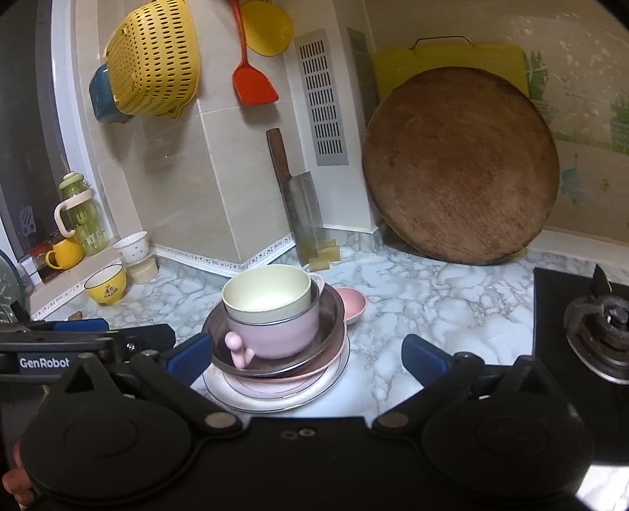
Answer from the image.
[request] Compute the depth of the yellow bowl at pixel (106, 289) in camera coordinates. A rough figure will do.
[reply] Approx. 61 centimetres
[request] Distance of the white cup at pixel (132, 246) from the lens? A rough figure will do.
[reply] Approx. 67 centimetres
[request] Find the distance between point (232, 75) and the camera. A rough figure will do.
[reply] Approx. 43 centimetres
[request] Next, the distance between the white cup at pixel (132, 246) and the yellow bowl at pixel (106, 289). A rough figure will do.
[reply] Approx. 13 centimetres
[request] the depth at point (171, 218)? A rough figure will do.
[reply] Approx. 63 centimetres
